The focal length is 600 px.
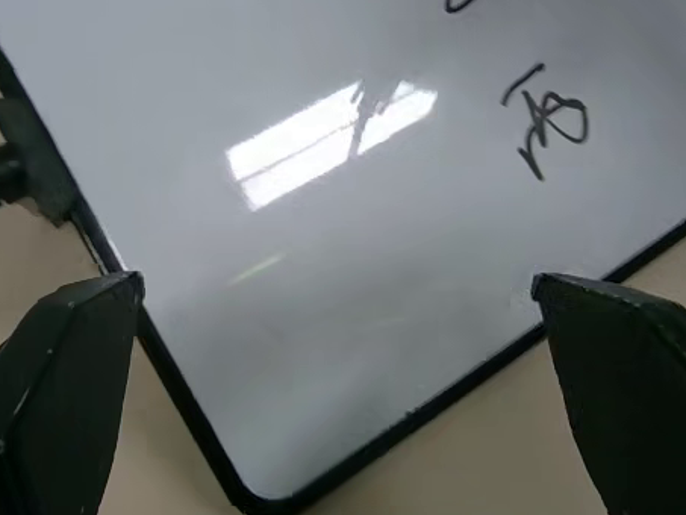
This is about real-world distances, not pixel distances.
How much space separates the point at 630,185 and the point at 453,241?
6.2 centimetres

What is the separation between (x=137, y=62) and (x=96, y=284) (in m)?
0.078

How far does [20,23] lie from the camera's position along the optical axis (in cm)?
14.0

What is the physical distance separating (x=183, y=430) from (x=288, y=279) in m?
0.048

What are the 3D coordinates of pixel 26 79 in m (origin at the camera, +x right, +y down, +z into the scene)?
(-0.078, -0.044, 0.139)

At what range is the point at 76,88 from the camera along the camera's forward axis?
14.2 centimetres

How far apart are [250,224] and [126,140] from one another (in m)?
0.038

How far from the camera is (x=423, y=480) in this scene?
0.155 meters

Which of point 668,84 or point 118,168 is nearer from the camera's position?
point 118,168

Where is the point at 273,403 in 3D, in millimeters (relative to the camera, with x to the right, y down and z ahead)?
(-17, 36, 148)

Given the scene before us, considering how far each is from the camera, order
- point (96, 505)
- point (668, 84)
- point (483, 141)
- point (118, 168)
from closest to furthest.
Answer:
point (96, 505) → point (118, 168) → point (483, 141) → point (668, 84)

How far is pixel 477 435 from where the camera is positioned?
16.0cm

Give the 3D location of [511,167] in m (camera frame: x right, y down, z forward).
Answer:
(0.047, -0.026, 0.174)

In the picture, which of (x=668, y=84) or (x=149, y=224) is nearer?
(x=149, y=224)

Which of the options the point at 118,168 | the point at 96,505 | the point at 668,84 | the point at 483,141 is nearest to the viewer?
the point at 96,505

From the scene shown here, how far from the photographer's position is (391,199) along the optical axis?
0.163 m

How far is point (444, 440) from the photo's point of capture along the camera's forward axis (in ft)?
0.521

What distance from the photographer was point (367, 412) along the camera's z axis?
15.4 cm

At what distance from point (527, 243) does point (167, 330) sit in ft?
0.332

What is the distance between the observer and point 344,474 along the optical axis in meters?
0.150

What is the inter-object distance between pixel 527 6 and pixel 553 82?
25 mm

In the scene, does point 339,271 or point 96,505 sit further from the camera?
point 339,271

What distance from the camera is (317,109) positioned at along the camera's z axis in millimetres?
159
